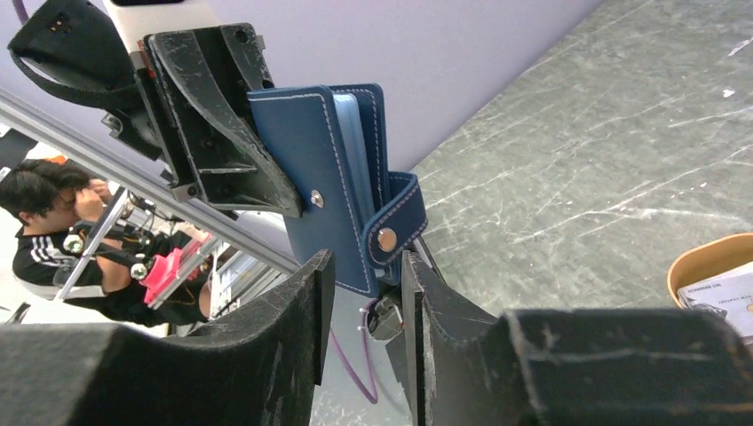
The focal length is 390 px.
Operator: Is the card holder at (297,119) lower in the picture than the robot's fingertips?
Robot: no
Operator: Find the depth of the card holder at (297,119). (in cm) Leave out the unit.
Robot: 17.5
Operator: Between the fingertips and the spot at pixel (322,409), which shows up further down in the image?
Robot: the spot at pixel (322,409)
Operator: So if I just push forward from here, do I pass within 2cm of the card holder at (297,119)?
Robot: no
